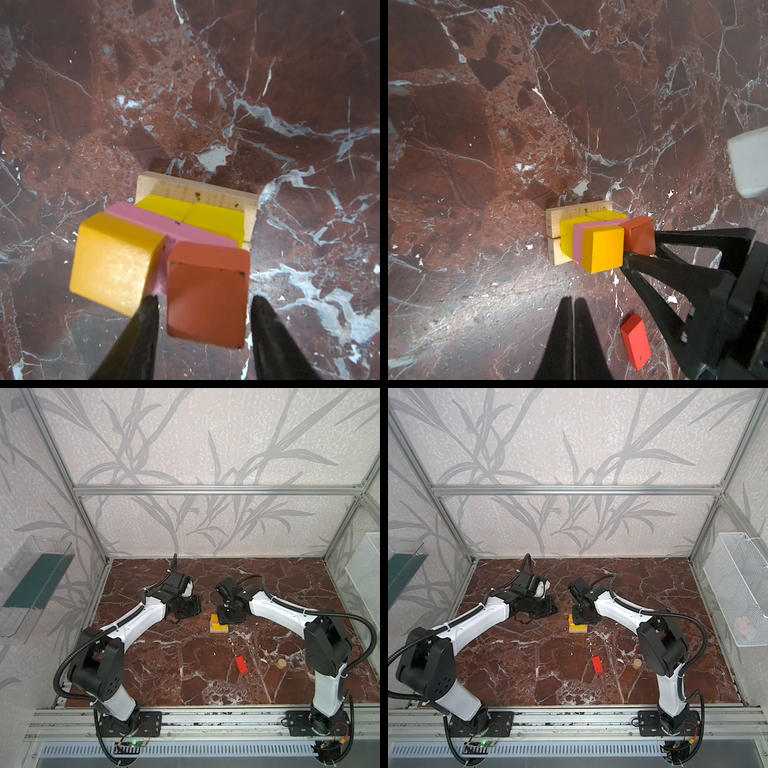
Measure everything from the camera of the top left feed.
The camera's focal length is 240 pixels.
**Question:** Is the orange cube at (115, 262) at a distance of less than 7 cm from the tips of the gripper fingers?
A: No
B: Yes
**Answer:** B: Yes

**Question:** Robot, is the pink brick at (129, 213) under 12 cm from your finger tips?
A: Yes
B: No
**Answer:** A: Yes

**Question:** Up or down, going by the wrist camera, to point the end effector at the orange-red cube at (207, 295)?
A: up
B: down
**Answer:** A: up

